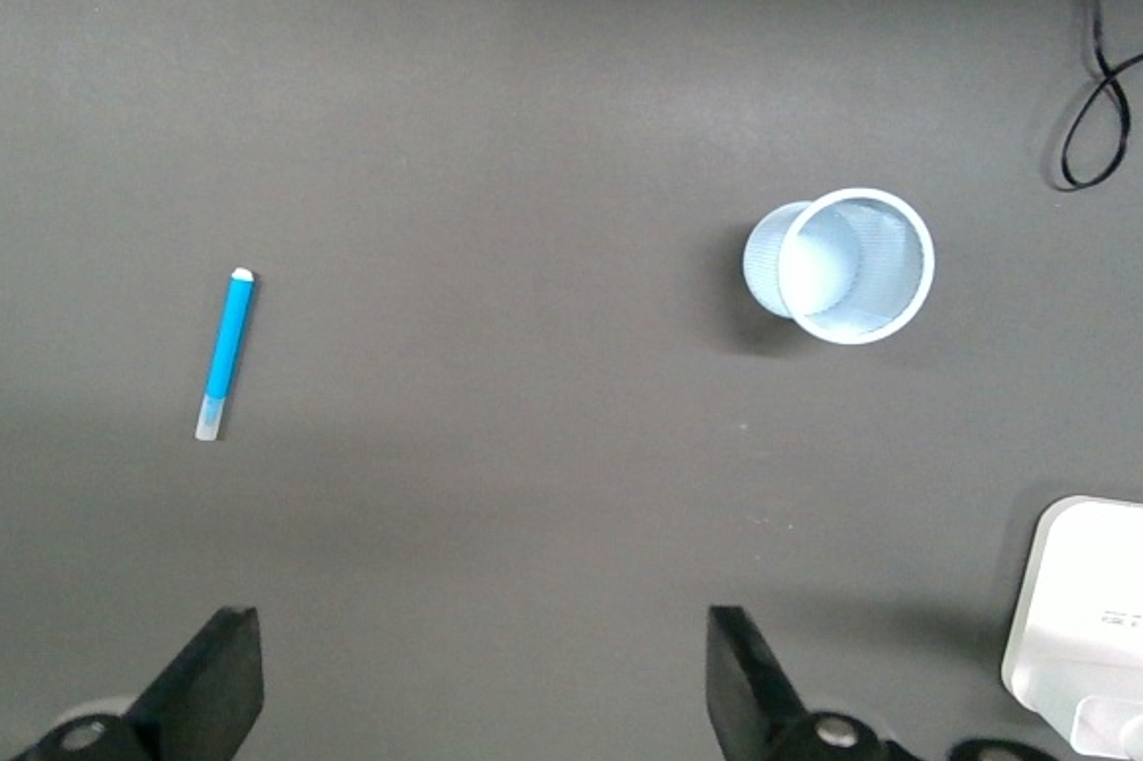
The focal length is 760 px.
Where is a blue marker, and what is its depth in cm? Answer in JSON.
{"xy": [240, 282], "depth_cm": 55.5}
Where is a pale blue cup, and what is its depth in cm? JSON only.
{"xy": [839, 262], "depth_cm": 52.4}
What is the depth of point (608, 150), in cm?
53.1
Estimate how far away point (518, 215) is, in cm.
54.2
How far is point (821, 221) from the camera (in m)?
0.51
